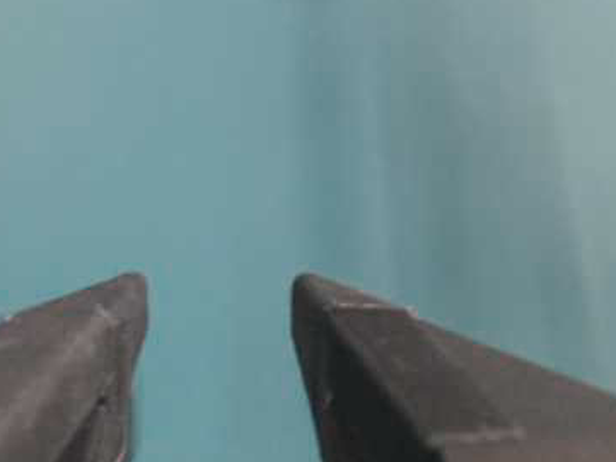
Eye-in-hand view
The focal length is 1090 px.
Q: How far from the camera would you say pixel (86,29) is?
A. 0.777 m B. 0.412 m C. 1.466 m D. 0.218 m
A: B.
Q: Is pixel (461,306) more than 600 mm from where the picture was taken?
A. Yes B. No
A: B.
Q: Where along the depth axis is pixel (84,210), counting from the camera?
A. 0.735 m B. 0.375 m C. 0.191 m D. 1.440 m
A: B.
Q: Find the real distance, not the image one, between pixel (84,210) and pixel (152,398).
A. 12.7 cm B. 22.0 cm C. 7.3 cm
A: C.
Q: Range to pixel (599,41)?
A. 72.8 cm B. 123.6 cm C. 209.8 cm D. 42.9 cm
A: D.
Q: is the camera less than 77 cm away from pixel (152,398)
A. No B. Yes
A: B.
